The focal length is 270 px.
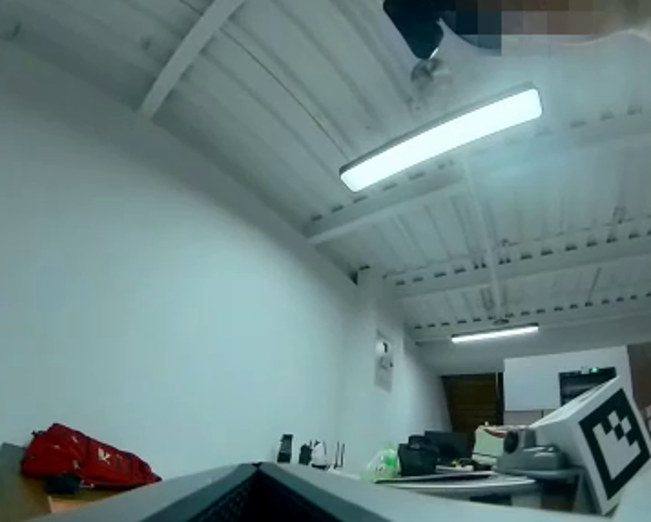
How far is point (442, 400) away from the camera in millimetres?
5156

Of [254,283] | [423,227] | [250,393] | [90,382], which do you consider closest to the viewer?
[90,382]

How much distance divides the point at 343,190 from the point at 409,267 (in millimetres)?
1363

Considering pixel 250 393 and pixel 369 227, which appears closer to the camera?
pixel 250 393

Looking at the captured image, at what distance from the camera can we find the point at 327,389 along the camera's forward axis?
225.3 cm

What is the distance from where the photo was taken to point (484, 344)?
173.54 inches

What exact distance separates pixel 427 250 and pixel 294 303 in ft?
5.247

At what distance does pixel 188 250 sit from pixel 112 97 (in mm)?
1105

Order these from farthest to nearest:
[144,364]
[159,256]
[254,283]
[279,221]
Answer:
[279,221]
[254,283]
[159,256]
[144,364]

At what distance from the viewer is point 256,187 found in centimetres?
220.9

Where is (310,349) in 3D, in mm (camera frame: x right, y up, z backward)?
(-101, -720, -2203)

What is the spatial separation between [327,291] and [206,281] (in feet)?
4.470

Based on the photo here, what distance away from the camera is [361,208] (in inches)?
94.26

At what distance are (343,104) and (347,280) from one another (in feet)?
5.892

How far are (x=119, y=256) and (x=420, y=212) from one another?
2.320 metres

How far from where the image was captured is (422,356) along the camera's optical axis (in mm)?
4900

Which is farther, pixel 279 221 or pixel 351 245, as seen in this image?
pixel 351 245

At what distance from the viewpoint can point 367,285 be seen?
3180 millimetres

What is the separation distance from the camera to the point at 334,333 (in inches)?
101.72

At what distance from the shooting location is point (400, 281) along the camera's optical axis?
11.688 ft

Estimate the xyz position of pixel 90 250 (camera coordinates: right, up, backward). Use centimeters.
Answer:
(-105.8, 11.0, -99.3)

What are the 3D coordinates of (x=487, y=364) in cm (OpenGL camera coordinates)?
(296.0, -163.5, -458.9)

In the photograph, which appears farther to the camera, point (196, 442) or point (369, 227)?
point (369, 227)
